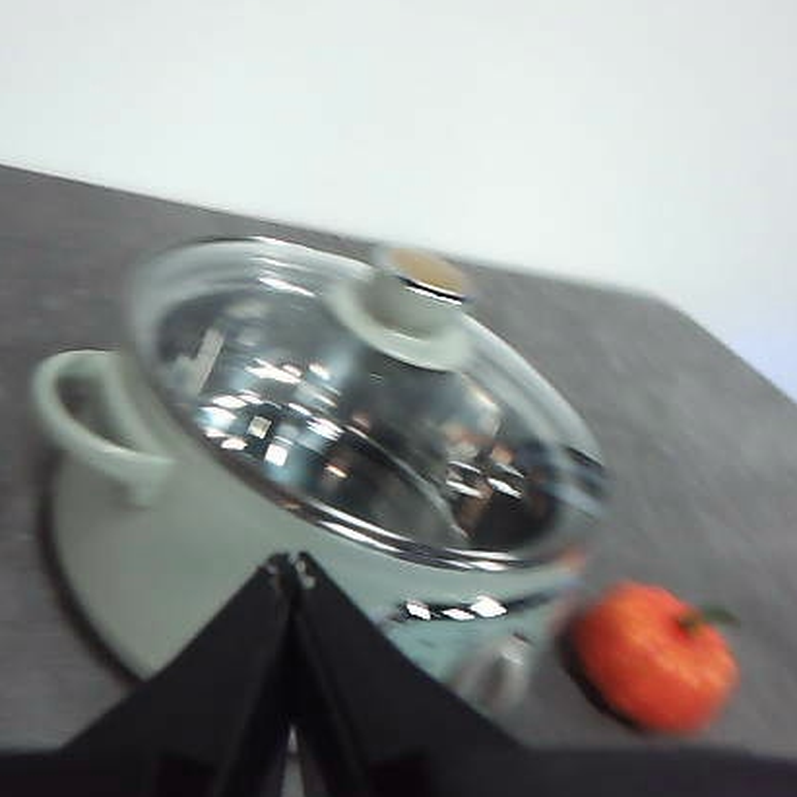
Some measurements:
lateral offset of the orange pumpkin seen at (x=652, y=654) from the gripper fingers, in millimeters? Looks like 192 mm right.
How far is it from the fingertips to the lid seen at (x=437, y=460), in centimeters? About 37.3 cm from the lid seen at (x=437, y=460).
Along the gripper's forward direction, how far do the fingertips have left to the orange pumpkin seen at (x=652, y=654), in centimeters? About 27.7 cm, forward only.
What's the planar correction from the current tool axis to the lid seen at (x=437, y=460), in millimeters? The gripper should go 83 mm right and 132 mm down.
